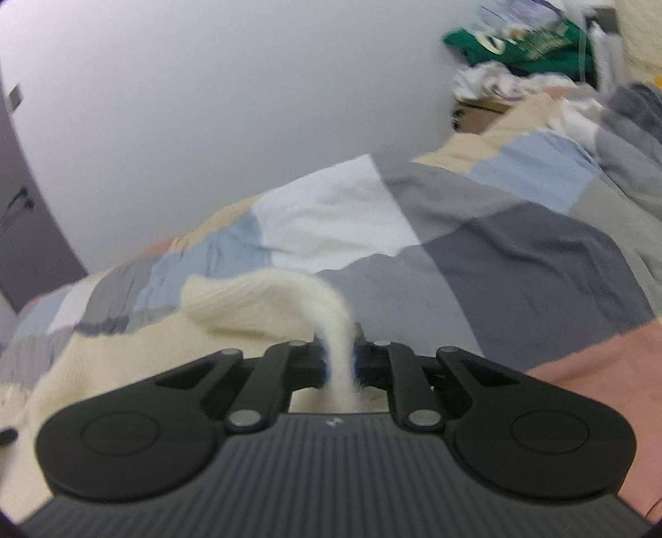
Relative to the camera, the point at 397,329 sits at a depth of 0.242 meters.
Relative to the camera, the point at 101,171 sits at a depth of 0.837 meters.
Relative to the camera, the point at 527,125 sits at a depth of 0.471 meters.
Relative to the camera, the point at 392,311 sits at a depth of 0.257 meters.
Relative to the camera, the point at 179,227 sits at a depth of 1.007 meters.
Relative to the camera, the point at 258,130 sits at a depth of 0.878 meters.
